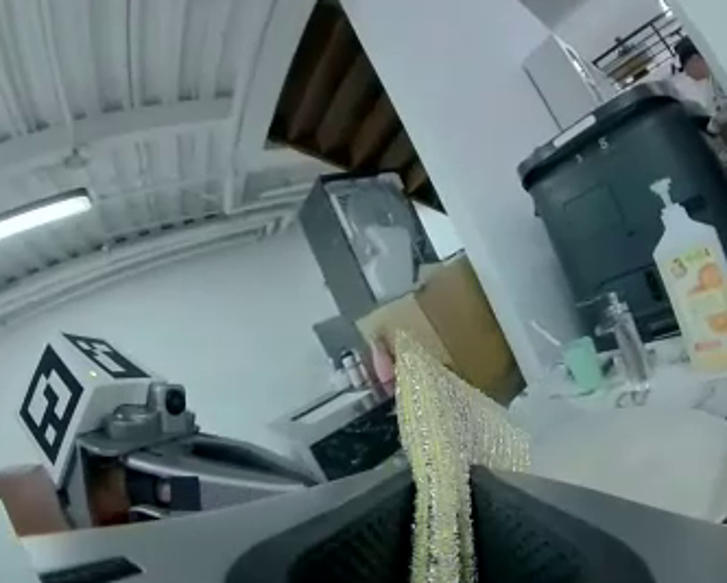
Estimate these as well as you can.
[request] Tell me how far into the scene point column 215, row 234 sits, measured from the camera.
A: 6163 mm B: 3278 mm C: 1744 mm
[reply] B
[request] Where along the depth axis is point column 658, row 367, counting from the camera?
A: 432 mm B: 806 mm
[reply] A
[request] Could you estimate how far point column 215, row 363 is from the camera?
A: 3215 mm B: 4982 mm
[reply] A
